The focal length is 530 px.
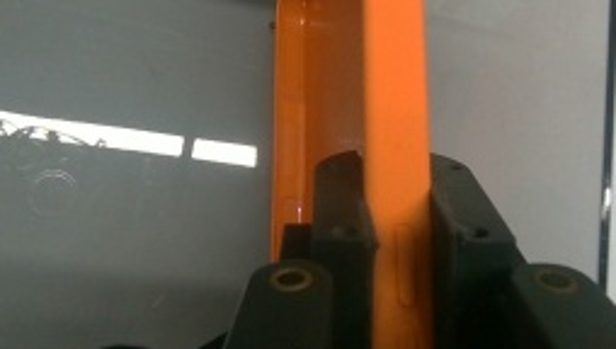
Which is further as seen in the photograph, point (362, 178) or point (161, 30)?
point (161, 30)

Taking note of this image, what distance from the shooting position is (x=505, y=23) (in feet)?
0.610

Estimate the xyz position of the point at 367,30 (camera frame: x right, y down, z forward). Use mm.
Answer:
(11, -26, 95)

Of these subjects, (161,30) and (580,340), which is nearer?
(580,340)

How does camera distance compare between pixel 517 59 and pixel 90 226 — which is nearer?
pixel 90 226

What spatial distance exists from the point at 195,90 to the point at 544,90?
122 mm

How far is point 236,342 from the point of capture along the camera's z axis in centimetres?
6.1

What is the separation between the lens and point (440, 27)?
0.589 ft

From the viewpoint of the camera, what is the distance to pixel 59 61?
0.151 m

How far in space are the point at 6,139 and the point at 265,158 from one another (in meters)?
0.070

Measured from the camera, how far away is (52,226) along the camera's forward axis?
0.144 meters

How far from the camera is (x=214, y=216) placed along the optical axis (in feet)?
0.503

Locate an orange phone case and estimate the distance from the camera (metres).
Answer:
(367, 64), 0.094 metres

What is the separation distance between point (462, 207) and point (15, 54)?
130mm

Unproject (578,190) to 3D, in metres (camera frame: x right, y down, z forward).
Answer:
(0.096, 0.006, 0.181)

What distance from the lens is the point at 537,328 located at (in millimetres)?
62

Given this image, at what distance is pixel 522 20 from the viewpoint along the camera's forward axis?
18.8cm

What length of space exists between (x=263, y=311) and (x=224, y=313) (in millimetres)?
87
